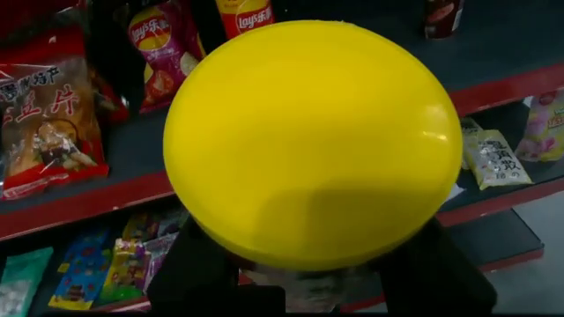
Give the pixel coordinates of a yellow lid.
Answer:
(314, 140)

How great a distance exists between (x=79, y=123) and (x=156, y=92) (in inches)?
5.11

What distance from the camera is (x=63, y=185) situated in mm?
437

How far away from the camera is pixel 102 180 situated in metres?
0.432

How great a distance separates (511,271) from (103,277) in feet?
4.444

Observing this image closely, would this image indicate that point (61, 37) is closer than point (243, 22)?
No

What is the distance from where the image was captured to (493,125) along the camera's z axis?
0.872m

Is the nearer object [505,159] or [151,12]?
[151,12]

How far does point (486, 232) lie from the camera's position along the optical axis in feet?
3.552

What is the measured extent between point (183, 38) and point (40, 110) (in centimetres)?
25.6

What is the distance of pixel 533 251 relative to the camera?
1.021 m

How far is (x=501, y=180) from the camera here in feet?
2.468

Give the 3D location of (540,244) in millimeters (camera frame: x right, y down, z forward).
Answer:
(922, 288, 1026)

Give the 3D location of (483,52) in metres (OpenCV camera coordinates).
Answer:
(0.330, -0.186, 0.470)

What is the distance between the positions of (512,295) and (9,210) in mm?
1394

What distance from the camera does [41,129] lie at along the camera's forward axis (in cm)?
43.4

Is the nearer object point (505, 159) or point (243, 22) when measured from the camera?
point (243, 22)

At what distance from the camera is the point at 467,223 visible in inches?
43.95
